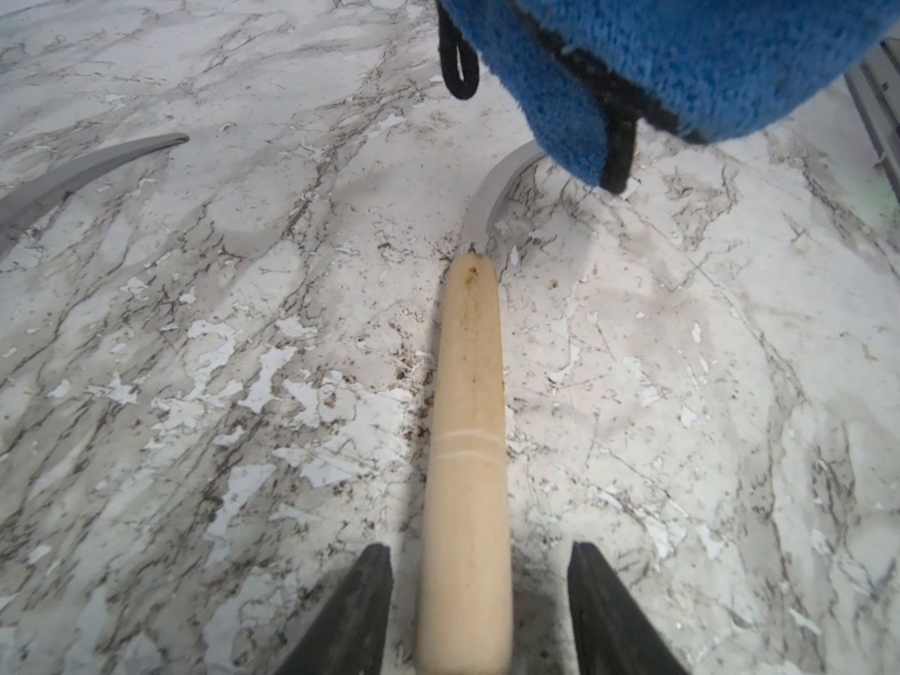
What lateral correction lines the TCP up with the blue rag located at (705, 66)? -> 4.9 cm to the right
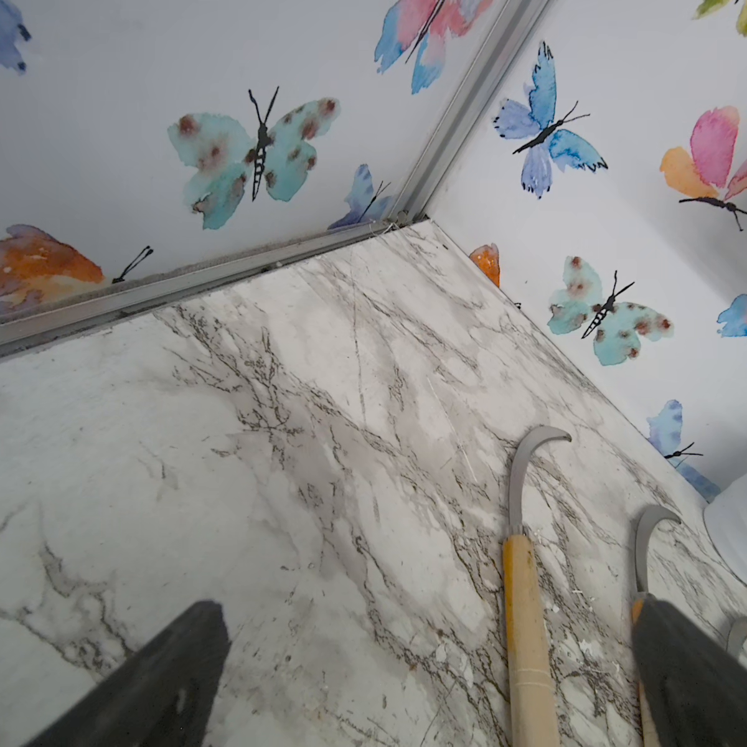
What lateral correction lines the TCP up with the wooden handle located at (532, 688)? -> 5.7 cm to the right
